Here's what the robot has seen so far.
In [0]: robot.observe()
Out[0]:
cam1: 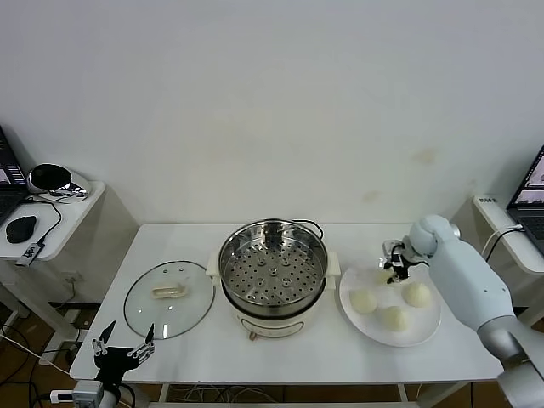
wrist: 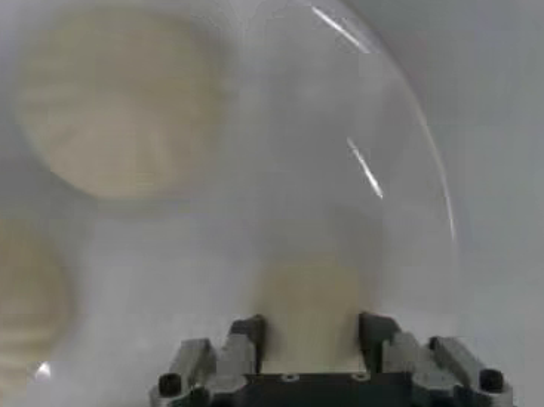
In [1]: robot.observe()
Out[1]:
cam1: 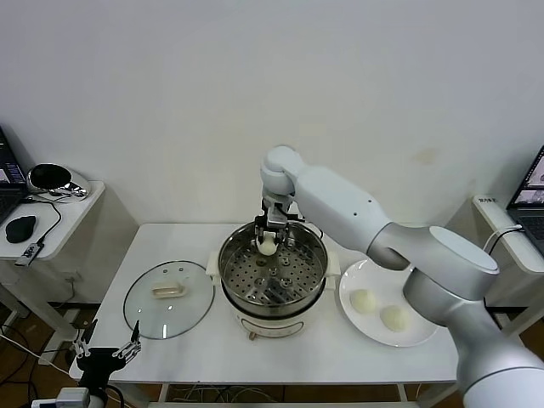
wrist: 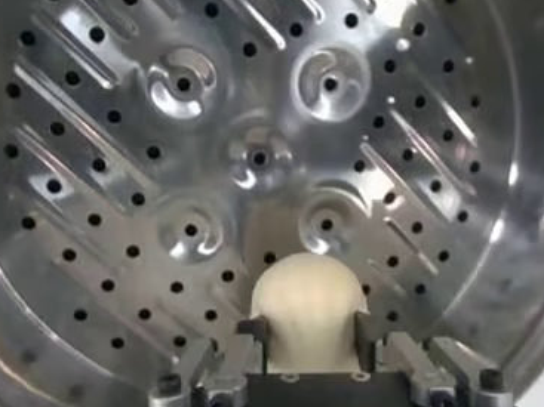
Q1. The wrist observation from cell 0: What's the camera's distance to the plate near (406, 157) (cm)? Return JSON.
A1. {"result_cm": 23.9}

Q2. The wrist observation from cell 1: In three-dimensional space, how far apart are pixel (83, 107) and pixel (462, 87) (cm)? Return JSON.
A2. {"result_cm": 19.0}

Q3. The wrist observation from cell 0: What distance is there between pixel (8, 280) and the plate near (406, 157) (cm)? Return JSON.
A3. {"result_cm": 19.0}

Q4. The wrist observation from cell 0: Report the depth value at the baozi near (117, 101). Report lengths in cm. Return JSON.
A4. {"result_cm": 21.8}

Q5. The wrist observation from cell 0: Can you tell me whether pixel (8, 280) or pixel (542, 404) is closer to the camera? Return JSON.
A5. {"result": "pixel (8, 280)"}

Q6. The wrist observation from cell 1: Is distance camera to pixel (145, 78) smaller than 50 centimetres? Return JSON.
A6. {"result": true}

